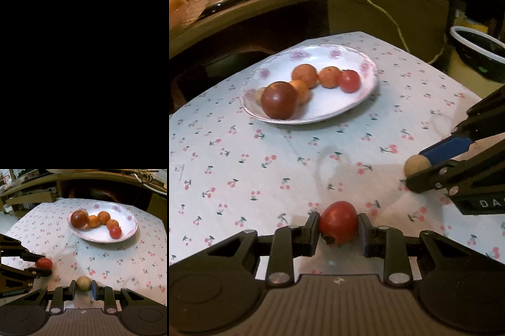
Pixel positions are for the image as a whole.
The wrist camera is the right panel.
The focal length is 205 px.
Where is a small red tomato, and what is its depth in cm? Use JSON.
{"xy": [338, 222], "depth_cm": 13.4}
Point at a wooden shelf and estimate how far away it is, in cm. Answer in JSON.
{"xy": [199, 32], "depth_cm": 21.0}
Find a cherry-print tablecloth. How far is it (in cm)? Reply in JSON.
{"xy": [254, 166], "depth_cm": 20.6}
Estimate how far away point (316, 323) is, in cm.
4.1
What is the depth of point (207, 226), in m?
0.168
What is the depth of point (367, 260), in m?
0.149
